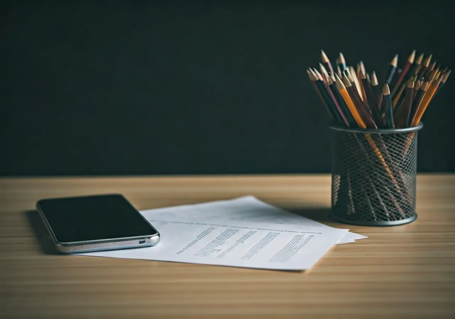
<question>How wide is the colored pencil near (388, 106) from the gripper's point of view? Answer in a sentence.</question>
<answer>It's about 0.008 m across.</answer>
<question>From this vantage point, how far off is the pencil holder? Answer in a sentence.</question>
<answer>I'd estimate 0.888 m.</answer>
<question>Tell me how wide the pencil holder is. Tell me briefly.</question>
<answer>Probably around 0.093 m.</answer>
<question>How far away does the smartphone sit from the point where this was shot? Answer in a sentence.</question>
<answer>The depth is 0.865 m.</answer>
